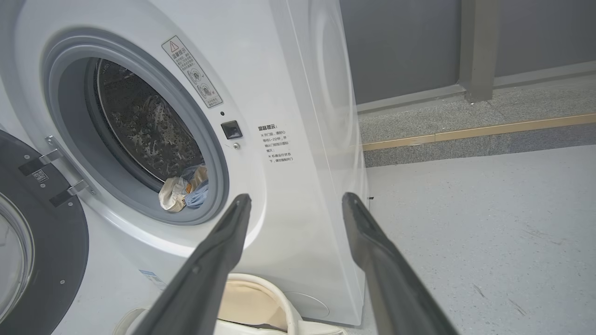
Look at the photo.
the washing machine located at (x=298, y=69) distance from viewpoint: 24 centimetres
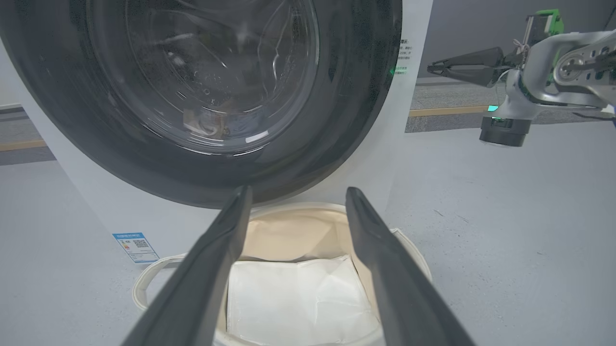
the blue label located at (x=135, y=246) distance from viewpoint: 53 centimetres
